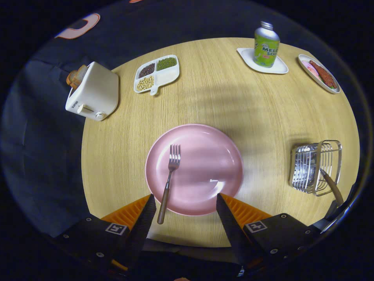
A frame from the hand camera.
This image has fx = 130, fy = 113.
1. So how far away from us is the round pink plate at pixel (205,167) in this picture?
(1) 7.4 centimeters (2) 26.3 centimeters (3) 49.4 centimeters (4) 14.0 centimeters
2
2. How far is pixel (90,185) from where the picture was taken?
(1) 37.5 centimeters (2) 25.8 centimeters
1
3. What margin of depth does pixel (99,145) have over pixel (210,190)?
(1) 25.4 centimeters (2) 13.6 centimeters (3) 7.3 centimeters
2
